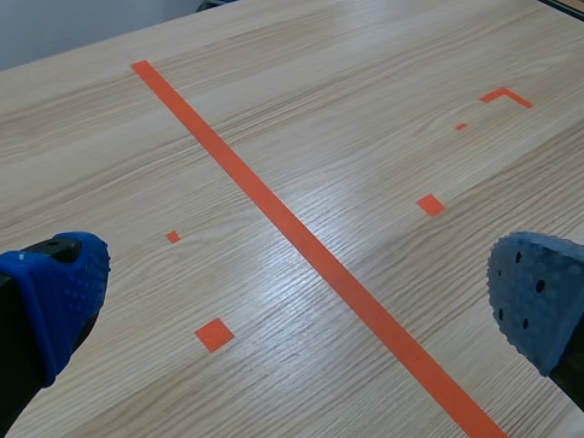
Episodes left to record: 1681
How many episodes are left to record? There are 1681 episodes left to record.
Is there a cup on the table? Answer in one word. No
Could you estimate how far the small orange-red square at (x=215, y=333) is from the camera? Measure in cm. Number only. 31.6
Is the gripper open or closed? The gripper is open.
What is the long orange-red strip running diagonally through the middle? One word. Tape
